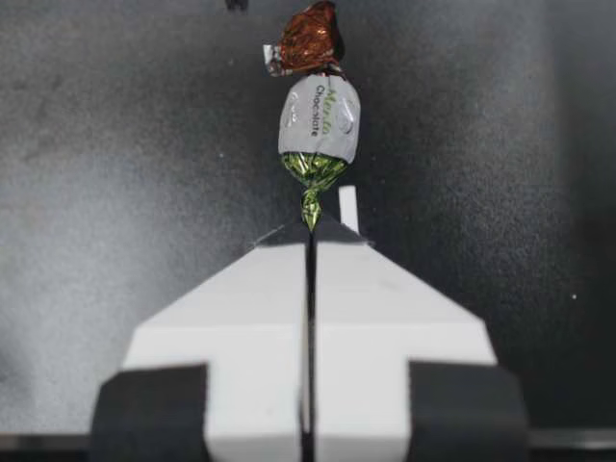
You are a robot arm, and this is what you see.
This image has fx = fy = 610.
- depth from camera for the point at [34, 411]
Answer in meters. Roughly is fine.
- 0.33 meters
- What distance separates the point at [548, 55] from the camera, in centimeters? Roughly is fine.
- 37 centimeters
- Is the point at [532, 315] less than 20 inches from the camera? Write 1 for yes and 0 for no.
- 1
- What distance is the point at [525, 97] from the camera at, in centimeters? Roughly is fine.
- 36 centimeters
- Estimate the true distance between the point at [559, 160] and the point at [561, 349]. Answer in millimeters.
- 107 millimeters
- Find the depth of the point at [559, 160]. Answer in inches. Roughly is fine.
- 14 inches
